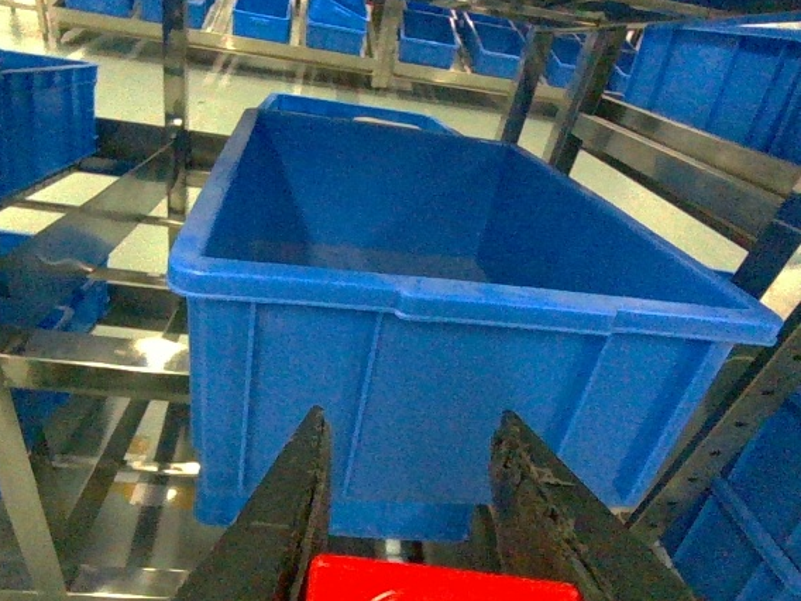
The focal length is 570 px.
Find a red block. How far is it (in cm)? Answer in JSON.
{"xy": [354, 590], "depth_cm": 6.4}
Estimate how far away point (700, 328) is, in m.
0.312
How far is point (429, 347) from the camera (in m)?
0.307
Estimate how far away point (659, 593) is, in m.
0.061
